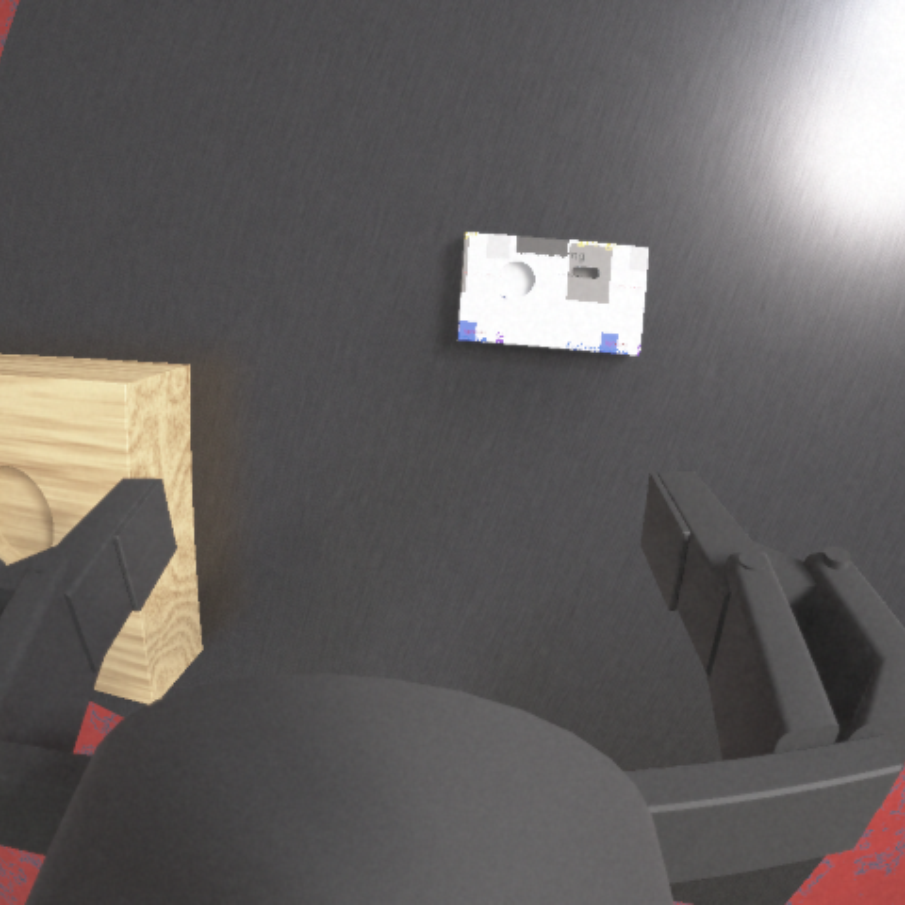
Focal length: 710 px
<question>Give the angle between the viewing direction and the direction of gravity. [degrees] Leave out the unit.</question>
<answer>16</answer>
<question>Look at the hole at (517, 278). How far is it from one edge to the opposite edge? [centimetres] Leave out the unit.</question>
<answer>1.4</answer>
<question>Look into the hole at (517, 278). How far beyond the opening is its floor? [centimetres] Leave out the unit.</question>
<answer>0.5</answer>
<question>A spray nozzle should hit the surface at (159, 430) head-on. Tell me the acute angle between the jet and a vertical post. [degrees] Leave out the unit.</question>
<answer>90</answer>
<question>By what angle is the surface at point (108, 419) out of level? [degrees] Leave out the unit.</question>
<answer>0</answer>
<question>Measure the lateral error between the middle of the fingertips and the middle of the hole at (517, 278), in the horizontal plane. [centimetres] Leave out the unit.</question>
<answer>4.8</answer>
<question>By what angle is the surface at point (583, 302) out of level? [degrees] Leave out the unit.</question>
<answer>0</answer>
